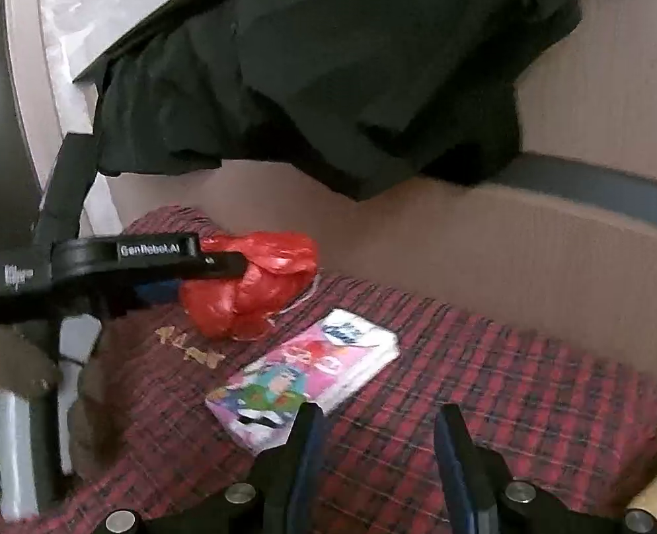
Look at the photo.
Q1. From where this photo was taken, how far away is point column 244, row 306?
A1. 28.2 cm

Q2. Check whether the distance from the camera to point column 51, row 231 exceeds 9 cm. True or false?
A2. true

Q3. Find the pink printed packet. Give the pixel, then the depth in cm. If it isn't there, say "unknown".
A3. column 309, row 385, 21.9 cm

